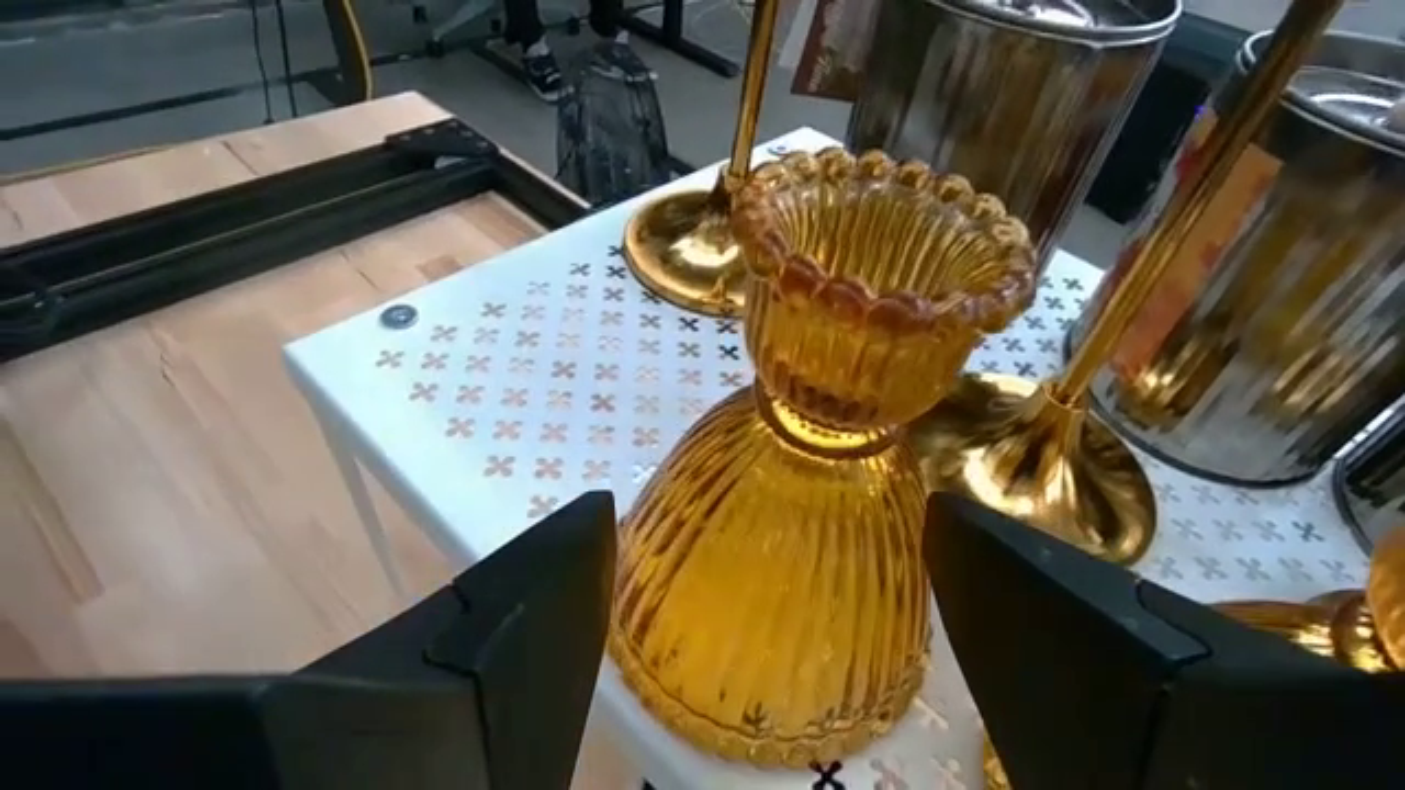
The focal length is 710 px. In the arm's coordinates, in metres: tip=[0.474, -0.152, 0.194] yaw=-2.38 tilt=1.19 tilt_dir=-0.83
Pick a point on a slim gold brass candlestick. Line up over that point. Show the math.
Slim gold brass candlestick: at (681, 244)
Where the gripper would land: (779, 519)
Error right in the picture: about -0.019 m
Error up in the picture: about 0.130 m
Picture right, in the arm's axes = (cos(yaw), sin(yaw)) = (cos(-2.38), sin(-2.38)) = (-0.724, -0.690)
Picture up, in the arm's axes = (-sin(yaw), cos(yaw)) = (0.690, -0.724)
Move = error right * picture right + error up * picture up = -0.019 * (-0.724, -0.690) + 0.130 * (0.690, -0.724) = (0.103, -0.081) m
Target = tip + move = (0.474, -0.152) + (0.103, -0.081) = (0.577, -0.233) m
Length of the move = sqrt(0.103^2 + (-0.081)^2) = 0.131 m
Lined up before the move (within 0.02 m)? 0.131 >= 0.02, so no
